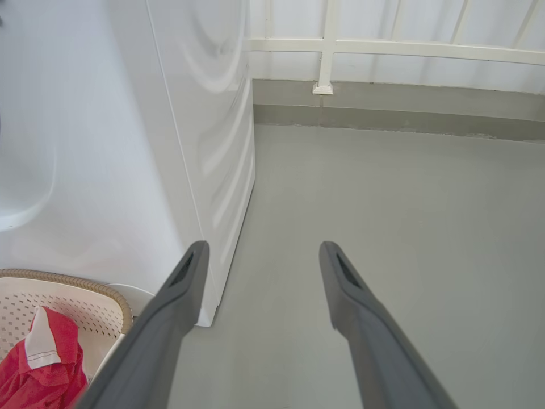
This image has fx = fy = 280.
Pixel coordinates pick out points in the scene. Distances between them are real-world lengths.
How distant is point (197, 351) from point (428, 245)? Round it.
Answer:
Roughly 0.49 meters.
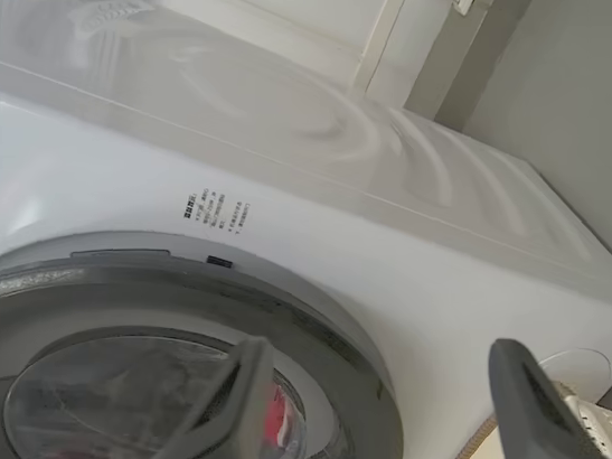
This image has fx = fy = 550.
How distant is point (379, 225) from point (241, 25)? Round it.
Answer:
Roughly 0.90 meters.
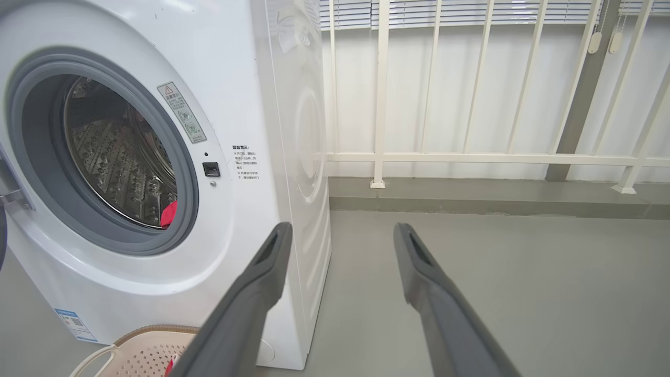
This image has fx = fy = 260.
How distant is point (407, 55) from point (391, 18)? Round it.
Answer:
Roughly 0.15 meters.
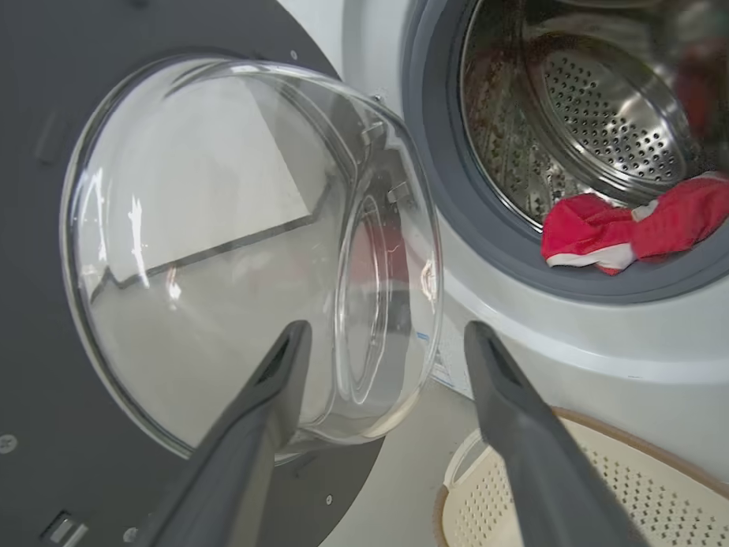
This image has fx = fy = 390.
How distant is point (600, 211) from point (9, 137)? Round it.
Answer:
Roughly 0.48 meters.
